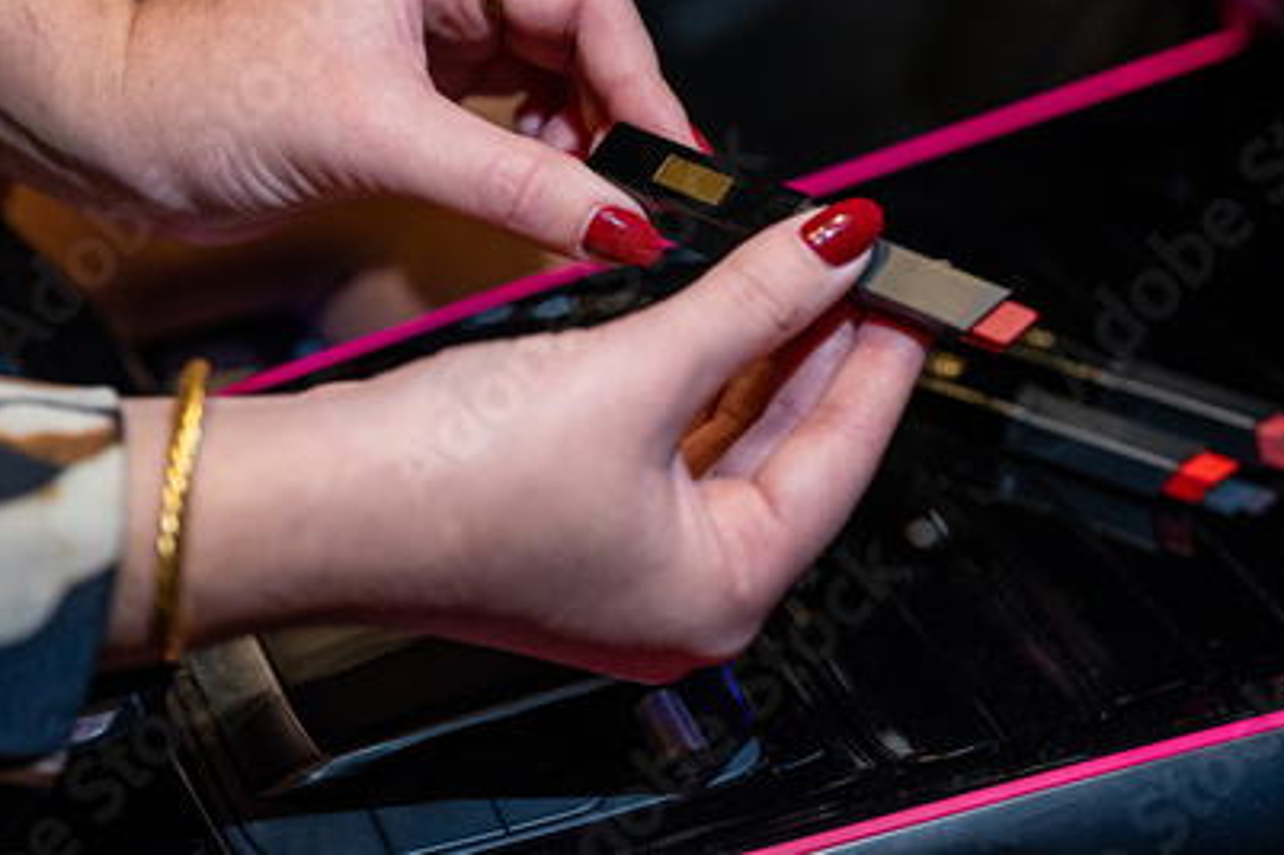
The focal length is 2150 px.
Checking: how far is the gold bracelet from my camera right now, in centimetres? Answer in JSON. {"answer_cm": 36.5}
Say the depth of pixel x=385, y=600. Answer in centimetres. Answer in JSON. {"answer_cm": 38.0}
What's the distance to pixel x=1058, y=24 from the camera position, in centimetres? Answer in JSON. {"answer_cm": 59.9}
Find which of pixel x=1090, y=574 and pixel x=453, y=459 lies farther from the camera. Answer in JSON. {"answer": "pixel x=1090, y=574"}
how far is it the gold bracelet seen at x=177, y=504 to pixel x=1090, y=574
Answer in centimetres. Answer in JSON. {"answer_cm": 21.1}
Kindly provide the distance between pixel x=453, y=459 and pixel x=1058, y=24. Answer in centimetres. Answer in JSON. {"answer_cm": 29.4}
